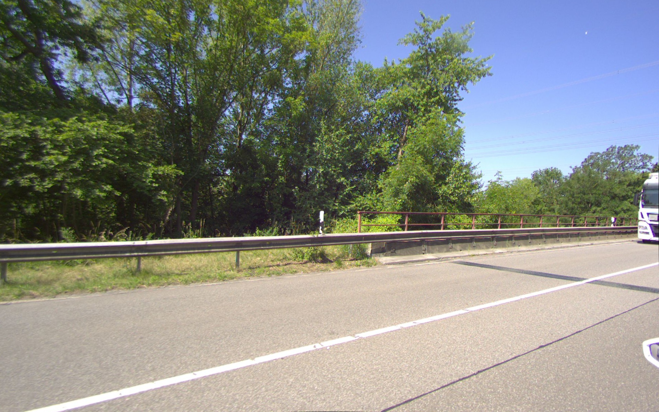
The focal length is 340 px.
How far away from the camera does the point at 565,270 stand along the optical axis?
337 inches

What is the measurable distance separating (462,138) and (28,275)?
17284mm

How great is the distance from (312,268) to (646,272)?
8368 millimetres

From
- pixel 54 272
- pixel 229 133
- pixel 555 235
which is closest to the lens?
pixel 54 272

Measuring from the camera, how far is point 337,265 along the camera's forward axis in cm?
861

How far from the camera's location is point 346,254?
9.72 metres

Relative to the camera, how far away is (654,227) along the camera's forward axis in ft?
62.7

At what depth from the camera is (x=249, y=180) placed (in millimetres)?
16957

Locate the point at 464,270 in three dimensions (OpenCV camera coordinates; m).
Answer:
(3.30, 1.48, 8.44)

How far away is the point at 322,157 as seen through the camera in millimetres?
17918

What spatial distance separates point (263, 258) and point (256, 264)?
617 millimetres

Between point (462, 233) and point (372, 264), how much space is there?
4.73 metres

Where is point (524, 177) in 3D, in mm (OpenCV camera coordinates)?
(35642, -5451, 62425)

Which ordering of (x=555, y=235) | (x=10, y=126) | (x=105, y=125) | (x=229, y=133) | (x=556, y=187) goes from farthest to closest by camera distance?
1. (x=556, y=187)
2. (x=229, y=133)
3. (x=555, y=235)
4. (x=105, y=125)
5. (x=10, y=126)

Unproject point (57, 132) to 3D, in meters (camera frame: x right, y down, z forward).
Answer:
(-7.21, -1.93, 8.88)

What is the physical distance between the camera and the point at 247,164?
17.8m

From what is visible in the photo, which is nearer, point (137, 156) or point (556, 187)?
point (137, 156)

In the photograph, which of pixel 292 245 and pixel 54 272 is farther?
pixel 292 245

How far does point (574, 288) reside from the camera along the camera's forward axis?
6535 mm

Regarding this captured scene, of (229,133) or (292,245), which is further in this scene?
(229,133)

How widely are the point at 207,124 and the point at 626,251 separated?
18.6 metres

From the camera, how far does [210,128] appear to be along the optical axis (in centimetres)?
1676

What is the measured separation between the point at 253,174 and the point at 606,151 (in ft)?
191
